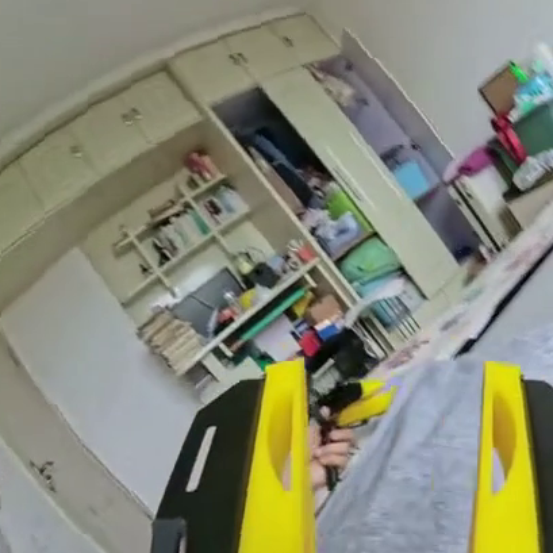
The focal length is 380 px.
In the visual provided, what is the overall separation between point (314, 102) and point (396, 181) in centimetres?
110.0

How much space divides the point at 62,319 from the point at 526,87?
4.22 m

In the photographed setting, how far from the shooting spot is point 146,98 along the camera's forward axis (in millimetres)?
3404

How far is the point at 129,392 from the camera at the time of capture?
341.4 centimetres

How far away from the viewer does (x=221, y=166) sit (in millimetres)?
3763

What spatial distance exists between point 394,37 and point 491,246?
213.9 cm

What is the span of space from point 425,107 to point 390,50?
25.45 inches

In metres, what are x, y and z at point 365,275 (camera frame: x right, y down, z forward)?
(0.773, -0.024, 3.307)

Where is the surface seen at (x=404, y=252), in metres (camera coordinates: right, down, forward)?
(1.132, -0.245, 3.311)

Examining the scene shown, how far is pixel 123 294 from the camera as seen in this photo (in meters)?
3.63

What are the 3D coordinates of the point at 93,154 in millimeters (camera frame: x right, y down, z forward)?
(-1613, -1088, 3210)

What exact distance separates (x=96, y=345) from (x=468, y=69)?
3986 millimetres

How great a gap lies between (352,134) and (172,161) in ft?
5.63

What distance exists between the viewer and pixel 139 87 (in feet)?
11.21

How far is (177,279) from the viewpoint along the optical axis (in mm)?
3653

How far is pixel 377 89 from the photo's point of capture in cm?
362.4

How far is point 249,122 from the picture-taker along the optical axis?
3.70 m

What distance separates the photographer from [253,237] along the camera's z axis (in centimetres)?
387.9
